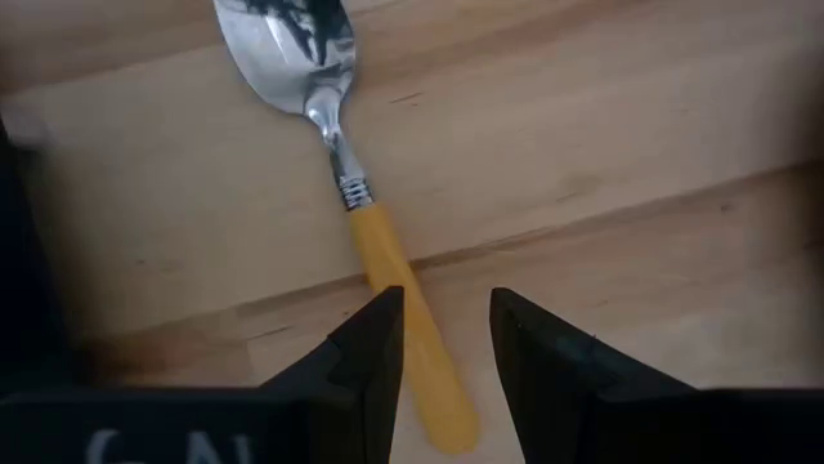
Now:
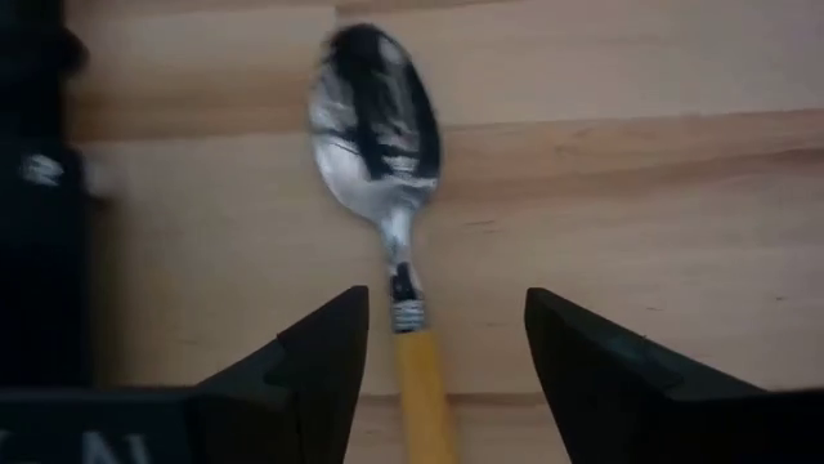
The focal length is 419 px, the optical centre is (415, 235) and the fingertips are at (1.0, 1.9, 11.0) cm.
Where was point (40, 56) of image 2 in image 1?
out of view
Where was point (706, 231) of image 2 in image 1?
[608, 65]
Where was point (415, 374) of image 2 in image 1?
[374, 247]
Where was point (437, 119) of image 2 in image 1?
[343, 5]
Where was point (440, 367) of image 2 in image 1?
[397, 237]
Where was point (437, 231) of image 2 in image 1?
[365, 111]
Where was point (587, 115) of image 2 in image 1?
out of view
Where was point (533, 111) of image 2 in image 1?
out of view
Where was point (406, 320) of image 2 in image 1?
[353, 197]
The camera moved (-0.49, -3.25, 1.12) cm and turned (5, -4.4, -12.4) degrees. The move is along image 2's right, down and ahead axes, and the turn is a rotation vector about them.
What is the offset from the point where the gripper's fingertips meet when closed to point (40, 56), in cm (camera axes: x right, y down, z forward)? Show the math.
Same point in image 1: out of view, so can't triangulate
Estimated depth ≈ 14.4 cm
Right of the camera ≈ -13.0 cm
Down from the camera ≈ -6.3 cm
Offset = (right, down, depth) - fingertips = (-13.0, -6.3, 14.4) - (1.0, 1.9, 11.0) = (-14.0, -8.2, 3.4) cm
Between the fingers? no
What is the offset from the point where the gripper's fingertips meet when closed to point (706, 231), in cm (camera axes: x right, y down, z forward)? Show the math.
Same point in image 1: (608, 65)
Lens distortion: small
With the camera's turn undone = (608, 65) rotated by (-5, 4.4, 12.4) degrees = (672, 149)
Shift in y = 149 - 231 = -82 px
Pixels from centre = 149 - 235 = -86 px
Depth = (focal length × move down - pixels from centre × move ahead) / shift = (419 × (-3.25) - (-86) × 1.12) / (-82) = (-1361.75 - (-96.32)) / (-82) = -1265.43 / (-82) = 15.4 cm
Right of the camera ≈ 10.9 cm
Down from the camera ≈ -0.2 cm
Offset = (right, down, depth) - fingertips = (10.9, -0.2, 15.4) - (1.0, 1.9, 11.0) = (9.9, -2.1, 4.4) cm
Between the fingers? no
